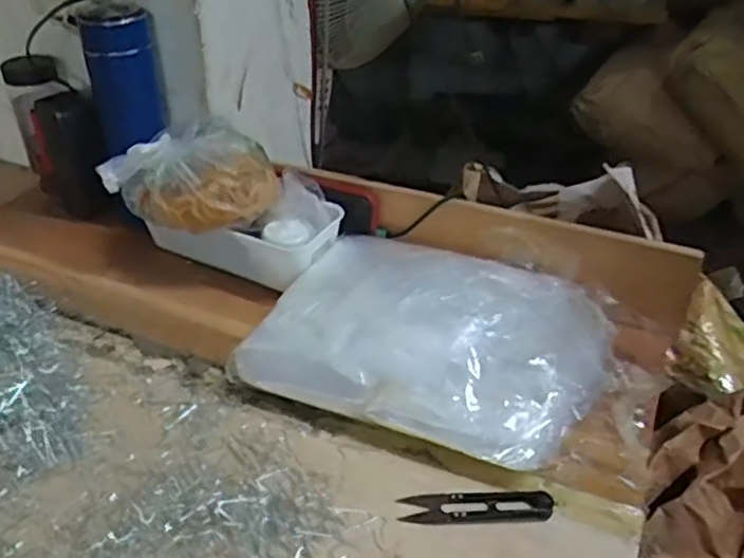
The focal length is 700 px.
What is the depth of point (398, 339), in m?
0.553
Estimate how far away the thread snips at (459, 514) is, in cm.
48.4
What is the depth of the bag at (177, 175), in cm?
67.3
